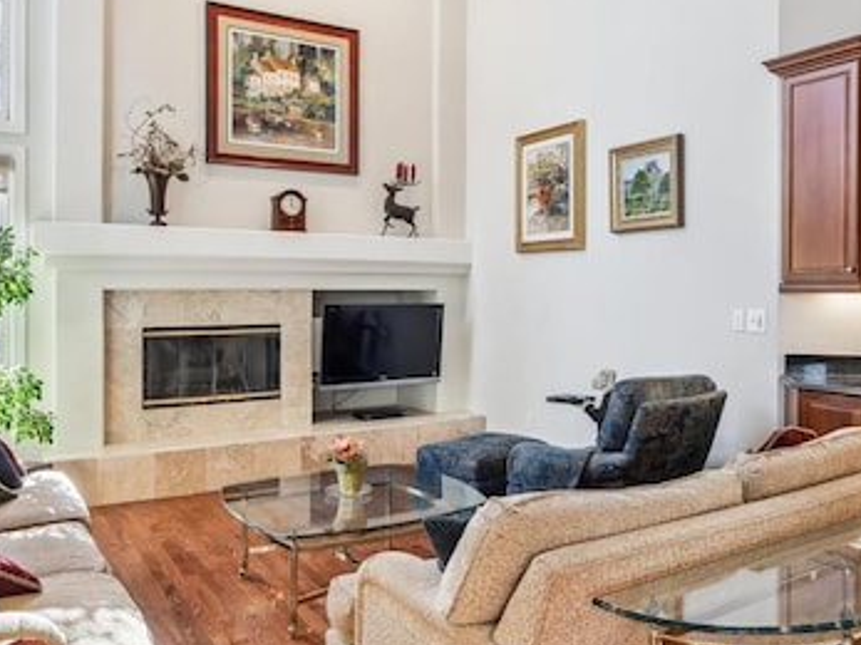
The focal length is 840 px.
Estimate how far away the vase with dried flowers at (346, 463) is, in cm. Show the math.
Edge pixels: (341, 436), (359, 495)
Real size ≈ 27.7 cm
Apparent size = √((359 − 341)² + (495 − 436)²) = 62 px
Distance from the camera = focal length × real size / apparent size = 840 × 27.7 / 62 = 375.3 cm
